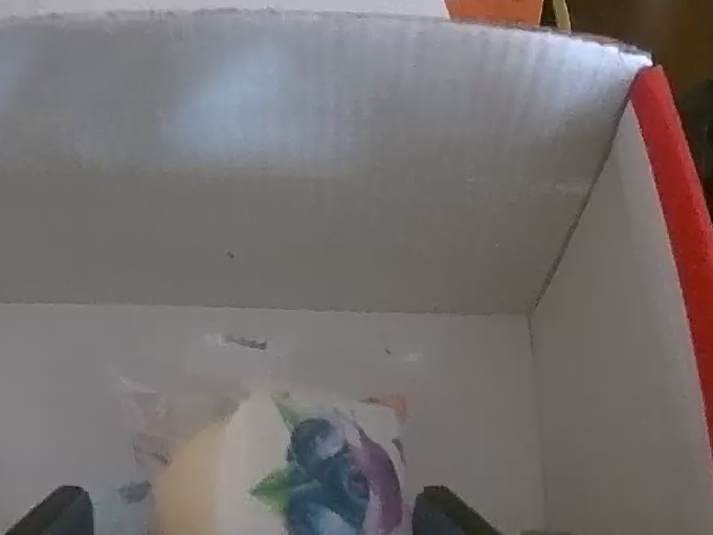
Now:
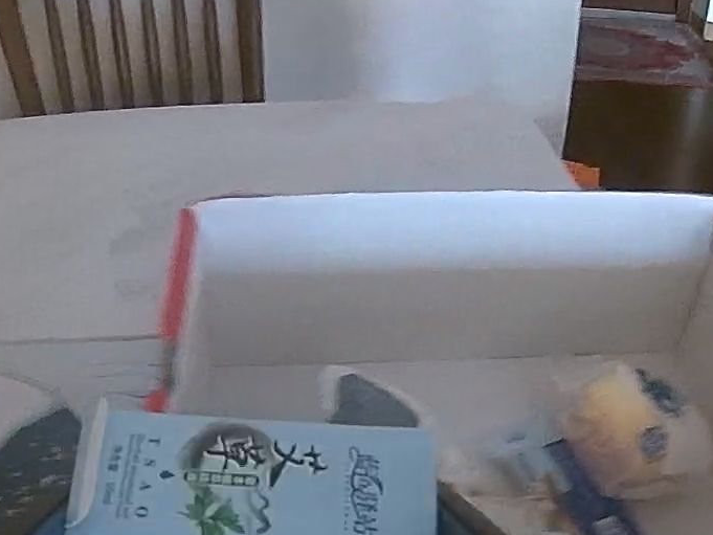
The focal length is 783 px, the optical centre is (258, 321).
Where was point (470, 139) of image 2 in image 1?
out of view
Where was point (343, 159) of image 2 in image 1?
out of view
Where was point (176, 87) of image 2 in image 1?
out of view
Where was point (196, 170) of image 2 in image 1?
out of view
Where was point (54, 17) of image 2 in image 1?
out of view
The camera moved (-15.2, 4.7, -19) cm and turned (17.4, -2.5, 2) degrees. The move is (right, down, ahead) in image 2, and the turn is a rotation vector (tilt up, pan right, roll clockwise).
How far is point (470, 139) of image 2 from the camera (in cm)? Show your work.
Same point in image 1: out of view, so can't triangulate
Depth by eye ≈ 61.1 cm
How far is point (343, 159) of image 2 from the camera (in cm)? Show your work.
Same point in image 1: out of view, so can't triangulate
Depth by eye ≈ 59.6 cm
